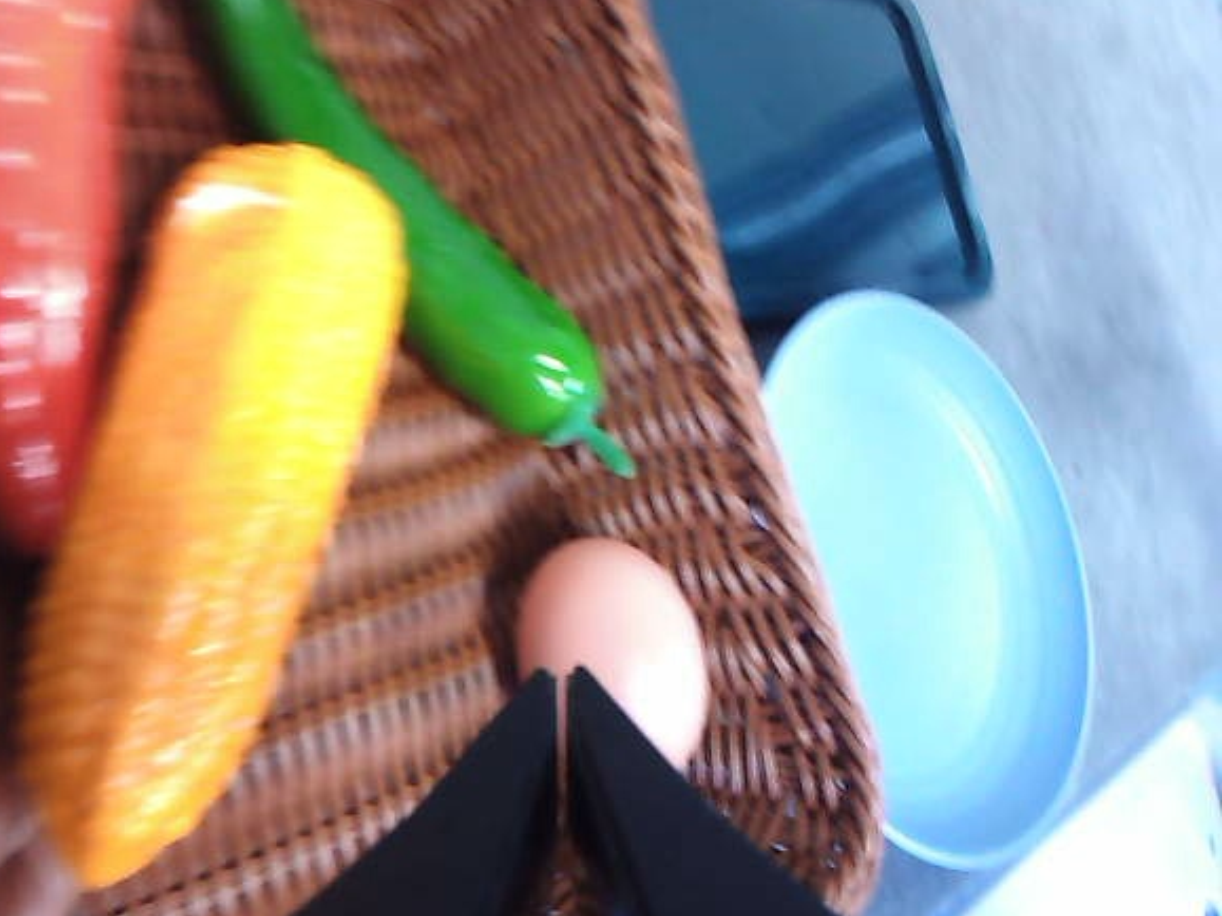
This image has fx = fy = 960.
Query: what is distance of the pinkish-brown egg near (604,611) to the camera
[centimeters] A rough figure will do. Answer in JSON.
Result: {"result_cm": 22}
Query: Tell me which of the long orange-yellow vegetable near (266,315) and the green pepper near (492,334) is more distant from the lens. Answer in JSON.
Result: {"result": "green pepper"}
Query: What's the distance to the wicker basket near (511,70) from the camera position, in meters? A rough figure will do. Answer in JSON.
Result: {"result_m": 0.26}
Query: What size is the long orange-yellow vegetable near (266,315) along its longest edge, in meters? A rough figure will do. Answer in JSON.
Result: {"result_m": 0.14}
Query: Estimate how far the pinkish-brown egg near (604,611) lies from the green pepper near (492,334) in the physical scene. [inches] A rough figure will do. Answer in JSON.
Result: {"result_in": 3}
